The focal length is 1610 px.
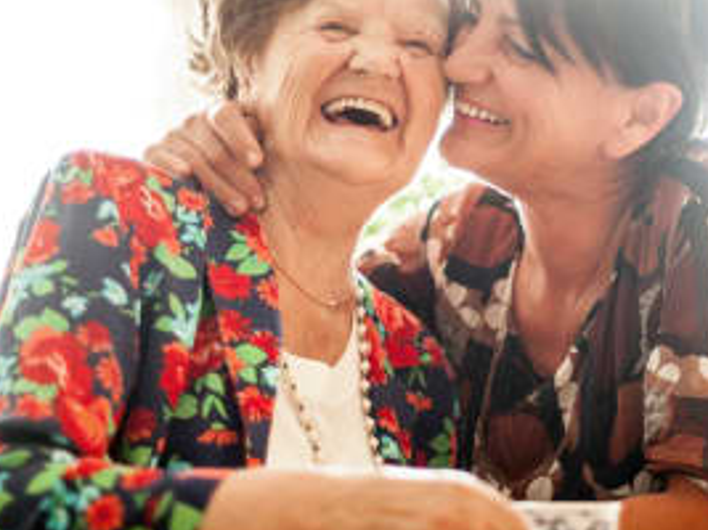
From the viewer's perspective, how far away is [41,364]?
1150mm

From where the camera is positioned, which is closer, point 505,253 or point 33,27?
point 505,253

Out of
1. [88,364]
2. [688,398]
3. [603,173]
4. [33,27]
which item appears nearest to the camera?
[88,364]

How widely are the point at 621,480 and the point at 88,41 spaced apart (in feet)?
6.96

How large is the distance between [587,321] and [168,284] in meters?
0.53

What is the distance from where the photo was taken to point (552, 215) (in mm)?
1827

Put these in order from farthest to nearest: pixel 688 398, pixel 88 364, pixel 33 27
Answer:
1. pixel 33 27
2. pixel 688 398
3. pixel 88 364

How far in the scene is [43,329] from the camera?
1.18m

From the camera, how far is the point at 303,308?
158 centimetres

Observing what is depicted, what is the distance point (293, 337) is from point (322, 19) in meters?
0.31

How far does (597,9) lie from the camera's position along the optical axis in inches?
68.8

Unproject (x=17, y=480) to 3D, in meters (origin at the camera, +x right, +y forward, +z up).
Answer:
(-0.21, 1.05, -0.14)

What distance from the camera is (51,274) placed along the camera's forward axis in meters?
1.24

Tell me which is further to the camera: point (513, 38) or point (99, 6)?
point (99, 6)

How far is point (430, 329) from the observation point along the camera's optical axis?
1.88 metres

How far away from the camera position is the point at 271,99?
1589 mm

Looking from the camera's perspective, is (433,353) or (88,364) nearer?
(88,364)

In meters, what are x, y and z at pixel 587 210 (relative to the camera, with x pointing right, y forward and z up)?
(0.26, 1.81, 0.06)

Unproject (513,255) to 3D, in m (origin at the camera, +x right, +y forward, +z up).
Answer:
(0.18, 1.86, 0.01)

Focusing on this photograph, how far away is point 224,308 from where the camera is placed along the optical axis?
4.61 feet

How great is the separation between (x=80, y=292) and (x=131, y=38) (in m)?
2.37

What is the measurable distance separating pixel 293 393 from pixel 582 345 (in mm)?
349

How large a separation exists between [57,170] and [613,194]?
2.34ft
